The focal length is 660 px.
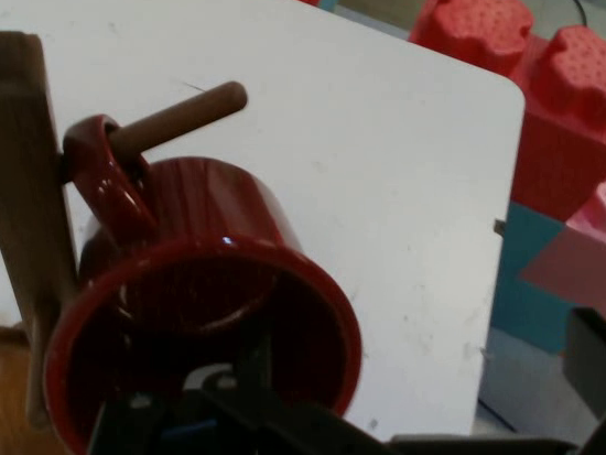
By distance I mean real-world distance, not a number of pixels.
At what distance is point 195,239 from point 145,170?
0.07 m

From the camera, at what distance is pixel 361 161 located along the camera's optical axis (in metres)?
0.59

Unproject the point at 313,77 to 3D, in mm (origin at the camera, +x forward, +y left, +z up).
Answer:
(640, -10, 145)

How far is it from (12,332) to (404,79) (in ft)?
1.54

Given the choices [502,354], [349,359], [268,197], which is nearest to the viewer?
[349,359]

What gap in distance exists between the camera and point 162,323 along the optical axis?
294 mm

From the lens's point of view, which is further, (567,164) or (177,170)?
(567,164)

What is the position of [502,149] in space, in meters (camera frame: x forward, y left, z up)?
(0.636, -0.189, 0.074)

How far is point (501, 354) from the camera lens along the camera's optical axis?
1.18 m

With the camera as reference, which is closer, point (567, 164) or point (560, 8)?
point (567, 164)

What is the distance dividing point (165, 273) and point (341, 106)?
1.239 feet

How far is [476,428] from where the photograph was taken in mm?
1107

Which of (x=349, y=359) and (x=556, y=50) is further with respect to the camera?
(x=556, y=50)

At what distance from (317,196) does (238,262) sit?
279mm

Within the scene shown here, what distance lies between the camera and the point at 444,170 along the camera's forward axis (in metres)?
0.61

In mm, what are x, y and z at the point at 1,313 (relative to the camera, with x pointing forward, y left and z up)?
(460, 207, -59)

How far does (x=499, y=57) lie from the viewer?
0.79 meters

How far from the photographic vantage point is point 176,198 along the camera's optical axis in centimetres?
21.7

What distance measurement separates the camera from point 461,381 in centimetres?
49.7

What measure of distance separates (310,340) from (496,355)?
3.277 feet

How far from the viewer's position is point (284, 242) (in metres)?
0.20

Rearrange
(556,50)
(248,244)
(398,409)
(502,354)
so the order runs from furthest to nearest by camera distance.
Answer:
1. (502,354)
2. (556,50)
3. (398,409)
4. (248,244)

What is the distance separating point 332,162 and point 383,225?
75 mm
